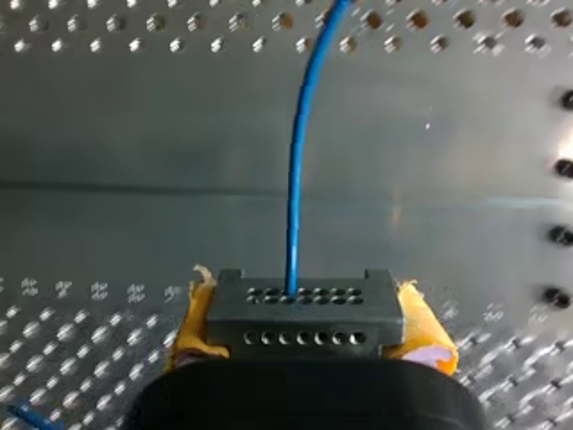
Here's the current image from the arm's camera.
Compare the connector near (308, 314) with point (459, 104): which one is closer to the camera?
(A) point (459, 104) (B) the connector near (308, 314)
Answer: B
Estimate, in the real 3D scene, the distance from the connector near (308, 314) to point (248, 303). Report lengths in mm.
Answer: 13 millimeters
What's the depth to point (518, 156)?
(A) 241 millimeters (B) 52 millimeters (C) 112 millimeters (D) 521 millimeters
Answer: A
